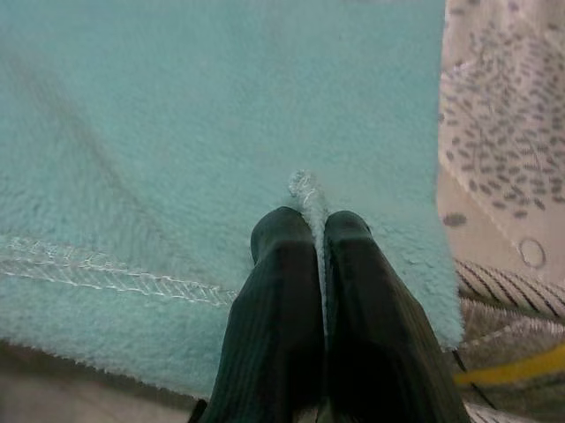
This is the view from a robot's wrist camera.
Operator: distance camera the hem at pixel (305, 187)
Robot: Around 10.2 centimetres.
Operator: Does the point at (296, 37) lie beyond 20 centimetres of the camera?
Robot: No.
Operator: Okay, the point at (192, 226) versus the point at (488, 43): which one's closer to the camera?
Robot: The point at (192, 226).
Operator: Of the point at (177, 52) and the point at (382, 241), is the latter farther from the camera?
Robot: No.
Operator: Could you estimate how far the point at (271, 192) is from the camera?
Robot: Around 10.9 centimetres.
